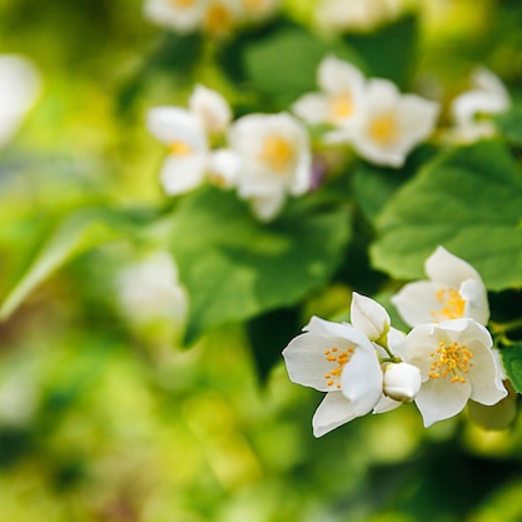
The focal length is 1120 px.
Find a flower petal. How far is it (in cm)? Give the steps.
Pixel: (442, 399)
Opposite edges: (419, 409), (471, 386)
Size in the image = √((471 − 419)² + (409 − 386)²) = 57 px
Actual size ≈ 1.5 cm
Distance = focal length × actual size / size in the image = 1120 × 1.5 / 57 = 29.5 cm
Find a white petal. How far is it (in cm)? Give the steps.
Pixel: (316, 348)
Opposite edges: (288, 372), (356, 329)
Size in the image = √((356 − 288)² + (372 − 329)²) = 80 px
Actual size ≈ 2.1 cm
Distance = focal length × actual size / size in the image = 1120 × 2.1 / 80 = 29.4 cm
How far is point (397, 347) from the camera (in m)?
0.290
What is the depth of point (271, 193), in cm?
38.1
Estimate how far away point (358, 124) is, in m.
0.387
